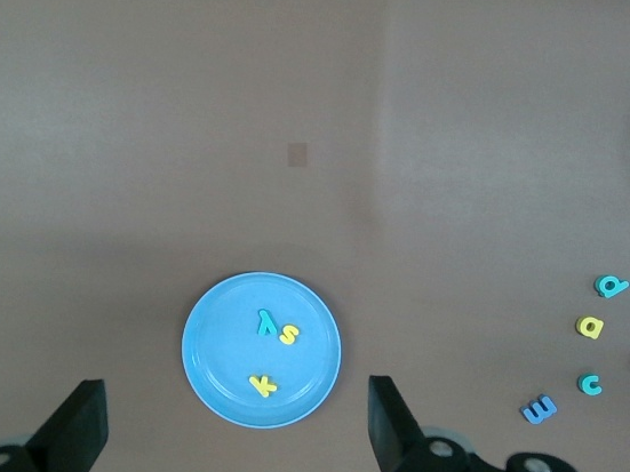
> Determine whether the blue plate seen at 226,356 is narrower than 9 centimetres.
nope
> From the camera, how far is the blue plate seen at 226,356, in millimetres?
about 568 millimetres
